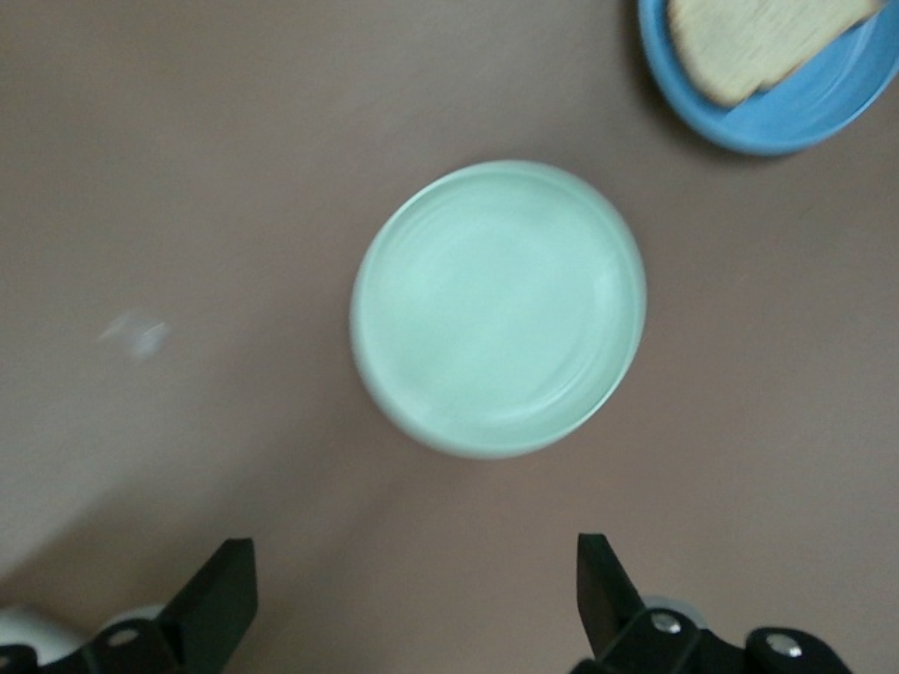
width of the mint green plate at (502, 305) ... 21.7 centimetres
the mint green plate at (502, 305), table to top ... 1.8 centimetres
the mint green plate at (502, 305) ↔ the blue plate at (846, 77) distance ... 28.8 centimetres
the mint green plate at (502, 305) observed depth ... 38.9 centimetres
